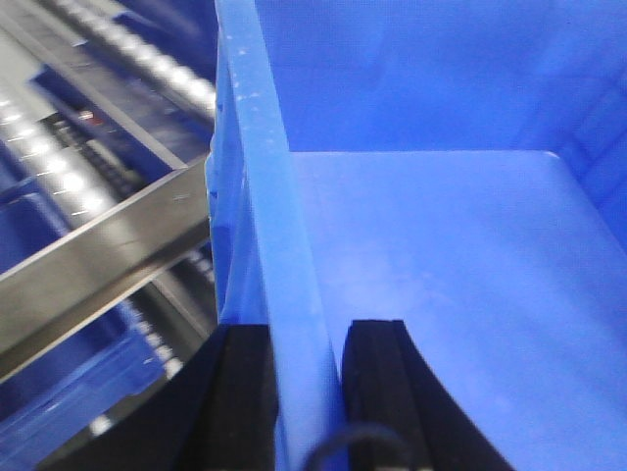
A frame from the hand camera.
What's the distance from my viewpoint to the blue bin seen at (441, 246)?
(1) 15 centimeters (2) 35 centimeters (3) 23 centimeters (4) 10 centimeters
Answer: (2)
Compute the depth of the surface at (219, 376) in camera coordinates.
(1) 2 centimeters (2) 6 centimeters (3) 3 centimeters (4) 9 centimeters
Answer: (4)
Tell me how much more distant the surface at (317, 52) is than the surface at (139, 440).
(1) 11 centimeters (2) 23 centimeters (3) 3 centimeters (4) 6 centimeters
Answer: (2)
please estimate depth for the surface at (267, 132)
(1) 13 centimeters (2) 45 centimeters (3) 24 centimeters (4) 86 centimeters
Answer: (1)
In this photo, does the surface at (228, 168) lie less than 10 centimeters from the point the shot was taken from?
(1) No (2) Yes
Answer: (1)
How far into the scene is the surface at (283, 445), counting from the camera?
(1) 10 centimeters (2) 6 centimeters (3) 4 centimeters
Answer: (1)
Find the distance between the surface at (225, 50) and the camera.
(1) 17 centimeters (2) 10 centimeters
Answer: (1)
